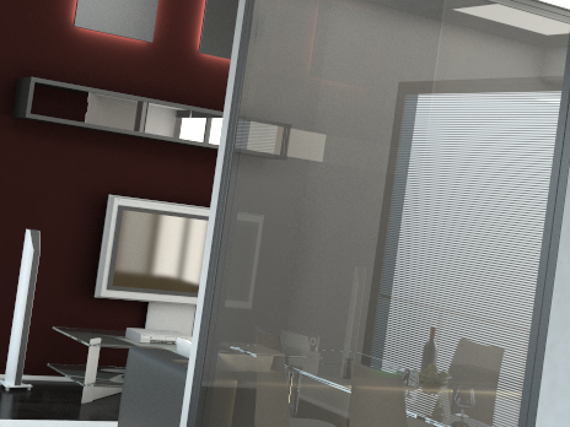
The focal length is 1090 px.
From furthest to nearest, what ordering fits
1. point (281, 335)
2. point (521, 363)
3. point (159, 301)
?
point (159, 301) > point (281, 335) > point (521, 363)

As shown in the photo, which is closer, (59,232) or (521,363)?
(521,363)

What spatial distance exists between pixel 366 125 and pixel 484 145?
0.55 m

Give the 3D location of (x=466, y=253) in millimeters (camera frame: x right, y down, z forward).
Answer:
(497, 109, 3038)

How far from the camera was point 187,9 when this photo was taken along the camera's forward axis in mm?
8846

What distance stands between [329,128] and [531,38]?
909 mm

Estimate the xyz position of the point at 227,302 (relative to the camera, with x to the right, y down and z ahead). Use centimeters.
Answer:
(-21, 33, 408)

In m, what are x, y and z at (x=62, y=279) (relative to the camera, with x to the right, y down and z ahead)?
(-1.74, 0.51, 8.46)

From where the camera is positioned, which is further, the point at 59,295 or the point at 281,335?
the point at 59,295

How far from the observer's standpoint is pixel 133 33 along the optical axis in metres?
8.55

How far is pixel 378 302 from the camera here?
10.9 feet

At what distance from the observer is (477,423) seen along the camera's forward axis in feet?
9.63

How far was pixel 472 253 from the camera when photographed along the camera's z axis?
9.90 ft

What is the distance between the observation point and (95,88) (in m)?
8.15

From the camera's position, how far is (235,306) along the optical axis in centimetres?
404

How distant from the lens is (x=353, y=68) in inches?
141

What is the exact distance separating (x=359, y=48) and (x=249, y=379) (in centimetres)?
123

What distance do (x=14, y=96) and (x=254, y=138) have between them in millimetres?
4547

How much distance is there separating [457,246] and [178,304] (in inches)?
239

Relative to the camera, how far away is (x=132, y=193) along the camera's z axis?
8.72 m

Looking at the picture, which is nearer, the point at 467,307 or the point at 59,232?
the point at 467,307

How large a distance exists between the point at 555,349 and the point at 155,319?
20.9 ft

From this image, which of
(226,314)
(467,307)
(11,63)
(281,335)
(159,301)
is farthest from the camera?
(159,301)
